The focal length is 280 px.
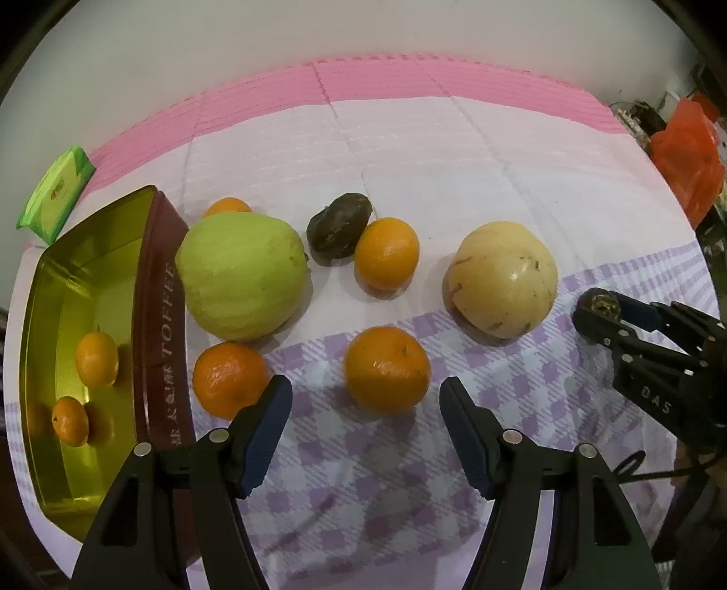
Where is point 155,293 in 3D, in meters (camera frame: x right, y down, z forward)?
(-0.118, -0.008, 0.125)

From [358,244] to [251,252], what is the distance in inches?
2.34

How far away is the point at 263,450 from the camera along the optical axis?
0.255 ft

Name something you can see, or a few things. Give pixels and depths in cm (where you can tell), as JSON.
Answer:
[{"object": "orange", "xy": [386, 370], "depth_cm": 11.6}, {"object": "green packet", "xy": [54, 193]}, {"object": "green guava", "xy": [240, 274], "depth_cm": 10.5}, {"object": "gold tin", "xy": [49, 282]}, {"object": "pale yellow melon", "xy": [502, 279], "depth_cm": 11.9}, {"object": "orange-red bag", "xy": [690, 154]}]

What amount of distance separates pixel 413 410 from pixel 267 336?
0.091m

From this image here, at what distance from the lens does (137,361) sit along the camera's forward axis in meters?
0.099

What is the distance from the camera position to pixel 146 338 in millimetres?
111

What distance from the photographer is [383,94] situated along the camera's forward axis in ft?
0.814

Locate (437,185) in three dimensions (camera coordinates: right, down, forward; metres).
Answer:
(0.057, -0.095, 0.197)

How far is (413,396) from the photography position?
12.0 centimetres

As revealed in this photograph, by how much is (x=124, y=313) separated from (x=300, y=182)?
172 mm

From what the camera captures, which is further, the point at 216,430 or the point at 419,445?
the point at 419,445

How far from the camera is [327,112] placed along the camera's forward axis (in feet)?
0.759

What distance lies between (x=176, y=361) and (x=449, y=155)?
10.25 inches

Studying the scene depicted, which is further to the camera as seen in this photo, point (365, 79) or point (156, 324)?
point (365, 79)

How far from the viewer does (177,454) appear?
0.065 meters

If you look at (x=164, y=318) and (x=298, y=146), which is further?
(x=298, y=146)

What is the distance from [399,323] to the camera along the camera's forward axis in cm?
15.8
